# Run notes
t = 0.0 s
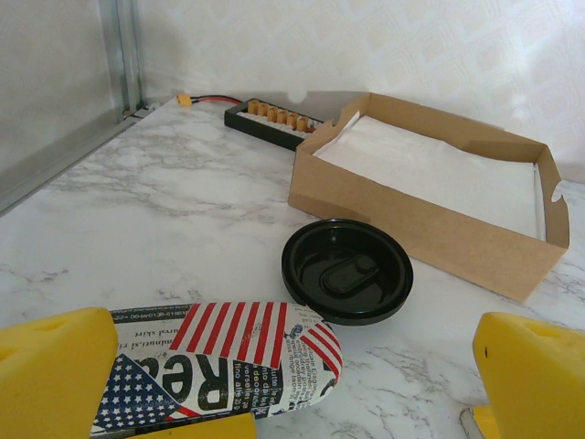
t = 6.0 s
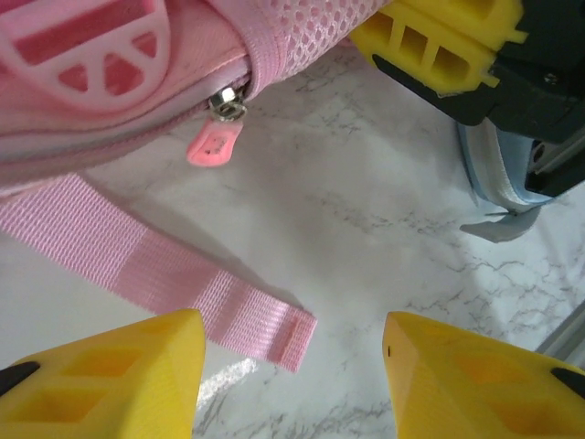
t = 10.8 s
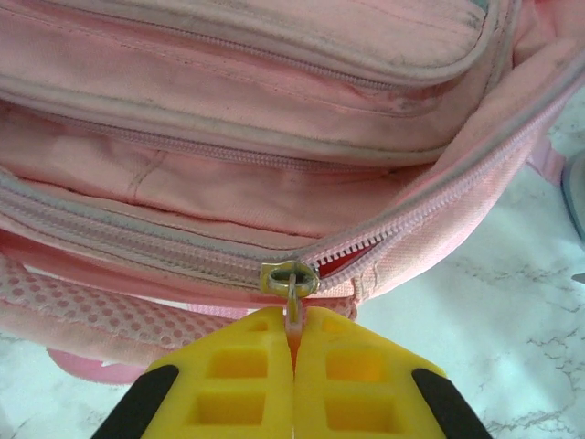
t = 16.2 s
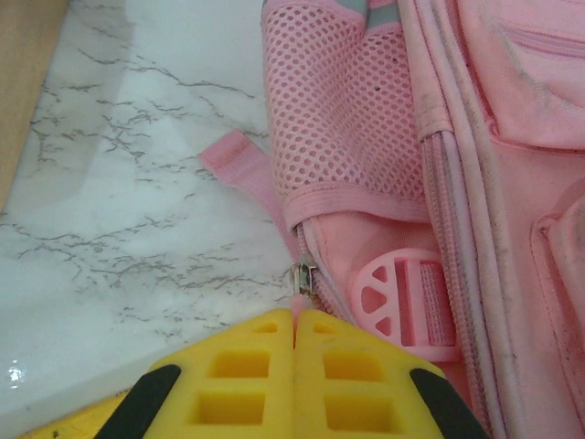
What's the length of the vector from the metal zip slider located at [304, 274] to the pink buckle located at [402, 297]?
0.030 metres

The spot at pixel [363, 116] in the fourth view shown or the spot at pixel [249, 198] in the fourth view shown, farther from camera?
the spot at pixel [249, 198] in the fourth view shown

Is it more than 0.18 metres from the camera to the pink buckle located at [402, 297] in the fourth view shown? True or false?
false

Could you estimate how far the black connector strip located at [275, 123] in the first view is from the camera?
0.438 metres

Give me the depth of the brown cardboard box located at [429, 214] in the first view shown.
0.265 metres

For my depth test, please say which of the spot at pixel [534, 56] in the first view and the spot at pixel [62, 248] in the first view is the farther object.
the spot at pixel [534, 56] in the first view

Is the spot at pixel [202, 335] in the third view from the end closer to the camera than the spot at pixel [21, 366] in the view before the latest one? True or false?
true

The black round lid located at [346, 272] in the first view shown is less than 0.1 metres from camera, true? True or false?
false

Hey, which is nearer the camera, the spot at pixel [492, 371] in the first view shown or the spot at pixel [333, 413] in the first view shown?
the spot at pixel [492, 371] in the first view shown

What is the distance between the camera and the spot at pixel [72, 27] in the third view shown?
0.130 metres

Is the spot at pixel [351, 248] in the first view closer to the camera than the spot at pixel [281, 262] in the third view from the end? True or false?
false

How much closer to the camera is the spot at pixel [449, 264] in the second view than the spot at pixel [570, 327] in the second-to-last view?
0.041 metres

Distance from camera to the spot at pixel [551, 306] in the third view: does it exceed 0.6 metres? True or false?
false

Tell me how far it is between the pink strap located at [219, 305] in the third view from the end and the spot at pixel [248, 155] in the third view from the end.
0.065 metres

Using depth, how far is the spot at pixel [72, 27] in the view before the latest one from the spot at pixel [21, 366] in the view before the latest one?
0.146 metres

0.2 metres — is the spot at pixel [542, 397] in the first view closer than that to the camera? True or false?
true

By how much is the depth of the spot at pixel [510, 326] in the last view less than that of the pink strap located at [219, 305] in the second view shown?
0.051 metres

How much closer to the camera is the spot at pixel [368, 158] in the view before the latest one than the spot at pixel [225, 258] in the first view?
0.122 metres

